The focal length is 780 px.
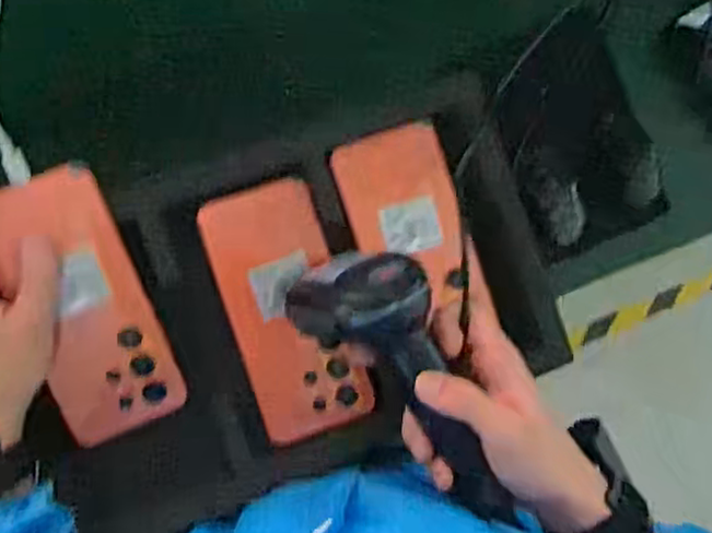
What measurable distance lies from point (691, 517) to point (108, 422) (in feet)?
4.709

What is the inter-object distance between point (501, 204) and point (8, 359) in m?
0.339

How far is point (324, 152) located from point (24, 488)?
28.2 cm

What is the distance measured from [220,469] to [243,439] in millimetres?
24

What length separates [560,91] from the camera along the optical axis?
83.8 centimetres

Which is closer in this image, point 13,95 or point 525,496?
point 525,496

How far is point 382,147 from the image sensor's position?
544mm

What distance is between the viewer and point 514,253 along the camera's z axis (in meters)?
0.553

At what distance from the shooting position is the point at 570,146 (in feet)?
2.809

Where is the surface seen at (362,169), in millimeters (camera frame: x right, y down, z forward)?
(4, -67, 537)

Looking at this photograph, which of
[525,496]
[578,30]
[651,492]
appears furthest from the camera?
[651,492]

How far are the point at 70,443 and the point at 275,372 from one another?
138mm

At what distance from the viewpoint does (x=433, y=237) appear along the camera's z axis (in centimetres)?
54.1

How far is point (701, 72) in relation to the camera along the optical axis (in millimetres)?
863

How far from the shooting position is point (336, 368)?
53.0cm

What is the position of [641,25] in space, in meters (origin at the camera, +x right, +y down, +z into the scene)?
(0.308, -0.261, 0.841)

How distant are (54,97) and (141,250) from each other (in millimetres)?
109

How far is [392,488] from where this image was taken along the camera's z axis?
463mm

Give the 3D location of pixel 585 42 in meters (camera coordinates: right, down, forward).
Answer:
(0.245, -0.240, 0.832)

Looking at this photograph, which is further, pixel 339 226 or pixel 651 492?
pixel 651 492

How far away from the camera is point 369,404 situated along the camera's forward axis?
1.737 ft

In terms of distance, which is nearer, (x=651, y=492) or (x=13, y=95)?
(x=13, y=95)

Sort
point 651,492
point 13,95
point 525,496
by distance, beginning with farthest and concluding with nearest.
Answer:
point 651,492 > point 13,95 > point 525,496
